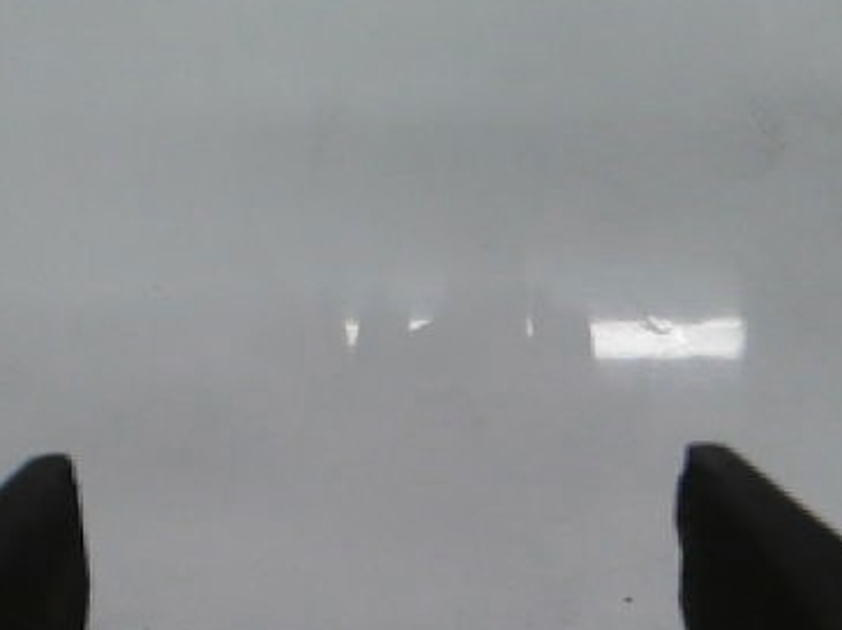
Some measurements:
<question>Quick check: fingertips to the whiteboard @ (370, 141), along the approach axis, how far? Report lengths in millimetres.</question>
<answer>187mm from the fingertips.</answer>
